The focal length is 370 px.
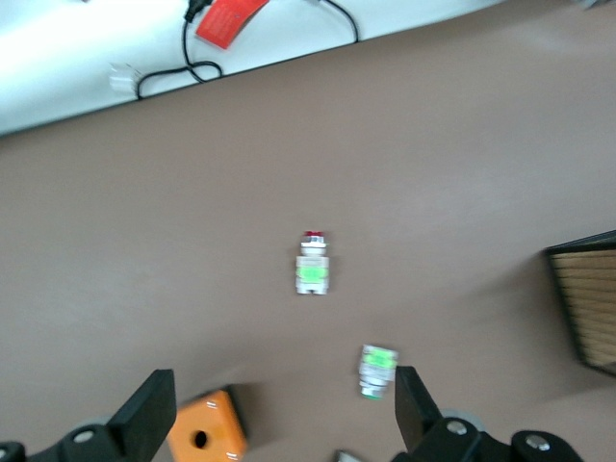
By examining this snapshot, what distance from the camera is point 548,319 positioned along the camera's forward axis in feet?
1.612

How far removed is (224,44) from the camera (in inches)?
21.79

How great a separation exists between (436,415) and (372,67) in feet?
1.696

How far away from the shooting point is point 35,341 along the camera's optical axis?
20.59 inches

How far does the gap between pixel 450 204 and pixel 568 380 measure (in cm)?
27.5

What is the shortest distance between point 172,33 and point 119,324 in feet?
1.421

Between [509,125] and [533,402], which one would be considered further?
[509,125]

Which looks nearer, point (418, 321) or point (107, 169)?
point (418, 321)

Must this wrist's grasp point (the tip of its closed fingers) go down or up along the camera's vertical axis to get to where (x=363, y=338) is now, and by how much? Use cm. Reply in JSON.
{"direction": "down", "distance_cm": 7.6}

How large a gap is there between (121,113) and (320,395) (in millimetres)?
494

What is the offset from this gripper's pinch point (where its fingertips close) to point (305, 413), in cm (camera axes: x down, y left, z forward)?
(17.5, -0.3, 33.1)

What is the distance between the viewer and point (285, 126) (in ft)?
1.751

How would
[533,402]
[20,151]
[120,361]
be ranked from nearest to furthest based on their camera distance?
1. [533,402]
2. [120,361]
3. [20,151]

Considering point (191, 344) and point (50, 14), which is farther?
point (50, 14)

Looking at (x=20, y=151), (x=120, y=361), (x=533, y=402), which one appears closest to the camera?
(x=533, y=402)

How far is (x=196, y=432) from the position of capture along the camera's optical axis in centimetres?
44.5

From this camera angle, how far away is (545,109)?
1.697 feet

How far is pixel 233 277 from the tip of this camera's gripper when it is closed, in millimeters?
366

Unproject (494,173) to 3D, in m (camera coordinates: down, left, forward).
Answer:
(-0.085, -0.253, 0.513)

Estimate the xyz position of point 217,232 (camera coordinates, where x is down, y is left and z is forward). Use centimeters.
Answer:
(-0.4, 13.2, 52.4)

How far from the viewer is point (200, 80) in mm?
559

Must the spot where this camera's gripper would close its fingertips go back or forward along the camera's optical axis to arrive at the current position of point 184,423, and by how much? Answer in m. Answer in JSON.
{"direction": "forward", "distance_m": 0.277}

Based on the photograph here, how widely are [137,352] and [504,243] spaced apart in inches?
20.73

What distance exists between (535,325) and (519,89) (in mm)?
327

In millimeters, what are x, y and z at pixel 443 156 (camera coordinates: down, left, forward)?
(-110, -184, 518)

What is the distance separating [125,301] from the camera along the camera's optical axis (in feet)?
1.712

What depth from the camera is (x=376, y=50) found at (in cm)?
53.7
